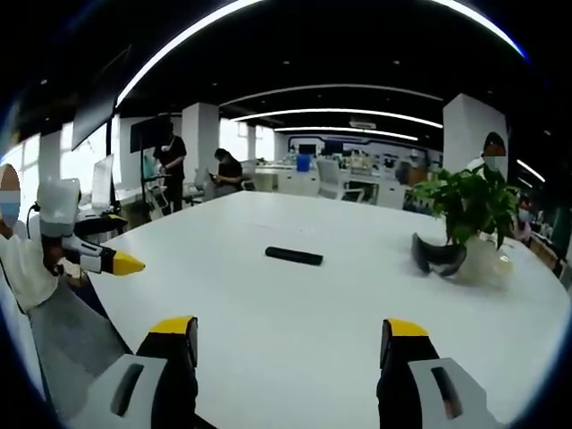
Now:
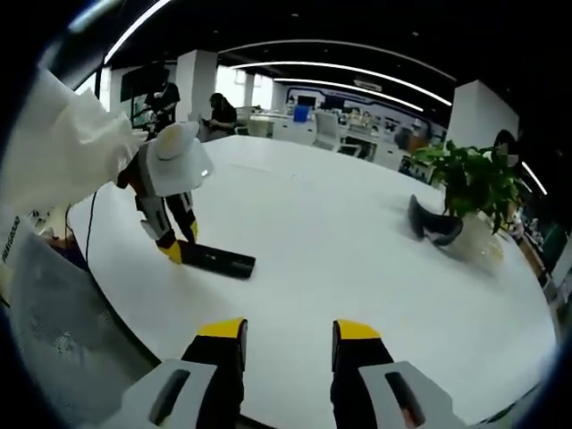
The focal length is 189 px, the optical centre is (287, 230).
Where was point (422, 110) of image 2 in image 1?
[416, 139]
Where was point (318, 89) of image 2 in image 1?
[317, 136]
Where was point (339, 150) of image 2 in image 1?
[343, 197]
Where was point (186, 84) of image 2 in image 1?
[191, 138]
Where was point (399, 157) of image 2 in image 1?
[401, 193]
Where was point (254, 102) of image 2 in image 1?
[257, 154]
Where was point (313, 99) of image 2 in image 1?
[313, 146]
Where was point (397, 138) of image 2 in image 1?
[397, 174]
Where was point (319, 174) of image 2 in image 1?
[325, 226]
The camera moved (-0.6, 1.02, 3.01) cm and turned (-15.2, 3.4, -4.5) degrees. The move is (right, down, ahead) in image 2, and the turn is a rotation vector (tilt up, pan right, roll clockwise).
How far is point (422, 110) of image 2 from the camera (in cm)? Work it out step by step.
Same point in image 1: (416, 139)
Lens distortion: too large to triangulate
Estimated depth ≈ 323.6 cm
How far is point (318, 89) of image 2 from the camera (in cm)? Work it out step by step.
Same point in image 1: (317, 136)
Lens distortion: too large to triangulate
Estimated depth ≈ 418.7 cm
